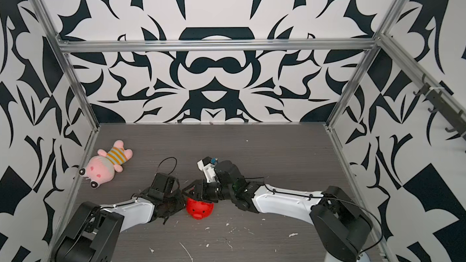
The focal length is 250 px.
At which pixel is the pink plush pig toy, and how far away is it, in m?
(102, 167), 0.977 m
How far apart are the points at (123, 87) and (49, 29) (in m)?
0.33
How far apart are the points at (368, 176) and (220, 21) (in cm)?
81.8
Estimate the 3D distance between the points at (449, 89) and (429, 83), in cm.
4.9
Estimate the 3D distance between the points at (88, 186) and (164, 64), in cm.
58.0
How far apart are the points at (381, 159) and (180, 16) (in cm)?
90.1
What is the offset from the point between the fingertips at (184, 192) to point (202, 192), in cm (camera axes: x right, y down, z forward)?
6.1, -1.8, -9.0
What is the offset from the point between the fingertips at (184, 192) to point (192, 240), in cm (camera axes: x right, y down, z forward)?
2.7, 17.4, 2.8
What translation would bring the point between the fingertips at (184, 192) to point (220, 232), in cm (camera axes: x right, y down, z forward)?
12.4, 14.8, 4.2
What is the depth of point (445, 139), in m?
0.69
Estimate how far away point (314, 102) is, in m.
1.19
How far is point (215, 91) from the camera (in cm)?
112.6
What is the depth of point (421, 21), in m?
0.77
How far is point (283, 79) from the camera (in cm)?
109.2
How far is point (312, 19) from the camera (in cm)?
89.0
